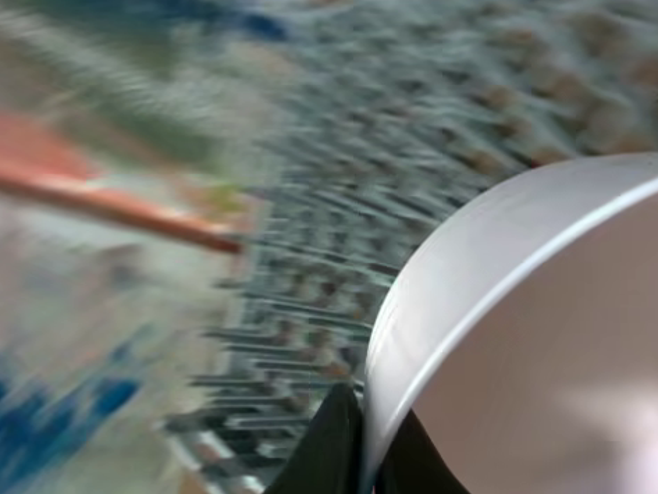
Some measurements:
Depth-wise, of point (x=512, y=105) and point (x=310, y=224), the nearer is point (x=512, y=105).
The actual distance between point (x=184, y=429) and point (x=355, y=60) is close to 16.9 inches.
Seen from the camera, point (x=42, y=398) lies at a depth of 21.1 inches.
